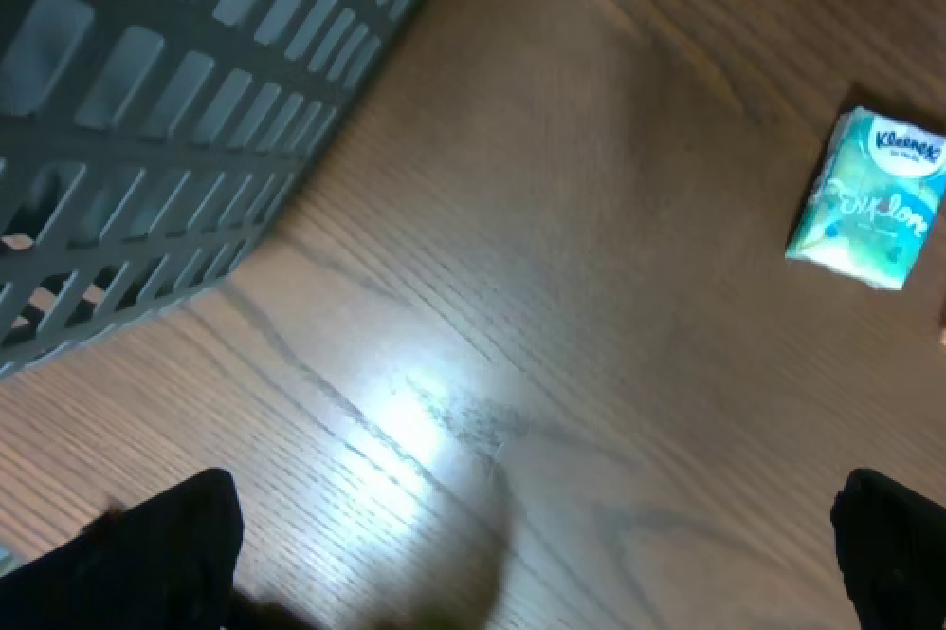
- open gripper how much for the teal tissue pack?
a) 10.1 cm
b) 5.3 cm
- b
